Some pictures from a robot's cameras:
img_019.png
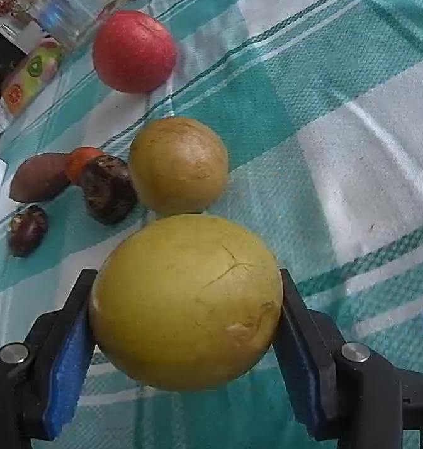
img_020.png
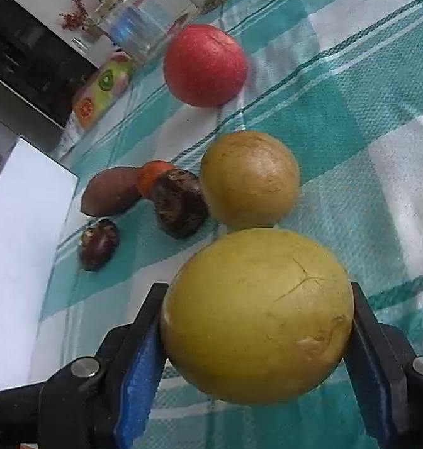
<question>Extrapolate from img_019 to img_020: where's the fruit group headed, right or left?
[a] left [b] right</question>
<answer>b</answer>
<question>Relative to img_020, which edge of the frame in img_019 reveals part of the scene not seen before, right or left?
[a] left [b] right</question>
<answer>b</answer>
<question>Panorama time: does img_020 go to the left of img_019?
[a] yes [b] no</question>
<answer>a</answer>
